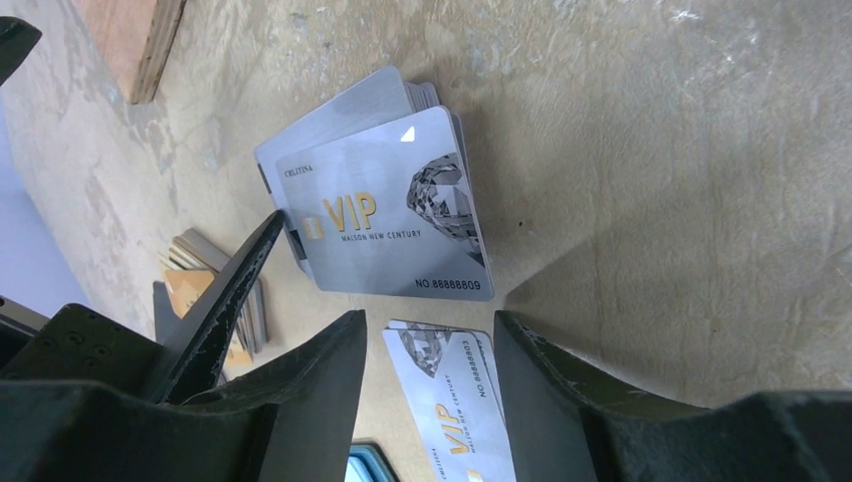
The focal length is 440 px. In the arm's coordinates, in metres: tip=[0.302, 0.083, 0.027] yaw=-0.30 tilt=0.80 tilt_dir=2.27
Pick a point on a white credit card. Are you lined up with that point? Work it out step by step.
White credit card: at (377, 185)
Where the gripper would land if lowered vertically: (462, 302)
Gap right in the picture ≈ -0.014 m
Gap up in the picture ≈ 0.047 m
Picture right, in the arm's axes = (cos(yaw), sin(yaw)) = (cos(-0.30), sin(-0.30)) = (0.955, -0.296)
Picture up, in the arm's axes = (-sin(yaw), cos(yaw)) = (0.296, 0.955)
Move = gap right · picture right + gap up · picture up = -0.014 · (0.955, -0.296) + 0.047 · (0.296, 0.955) = (0.001, 0.049) m
Goal = tip + move = (0.302, 0.083) + (0.001, 0.049) = (0.303, 0.132) m
Distance to move = √(0.001² + 0.049²) = 0.049 m
Lined up (within 0.02 m)? 0.049 ≥ 0.02, so no
